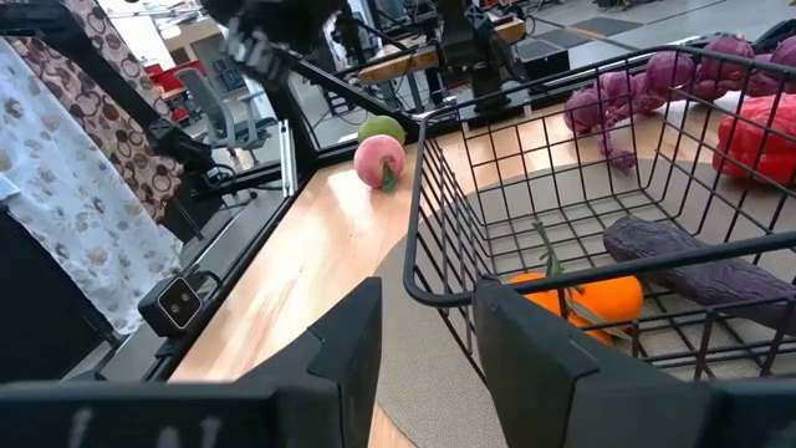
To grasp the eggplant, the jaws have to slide right.
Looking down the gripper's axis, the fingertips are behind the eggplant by 10.3 centimeters.
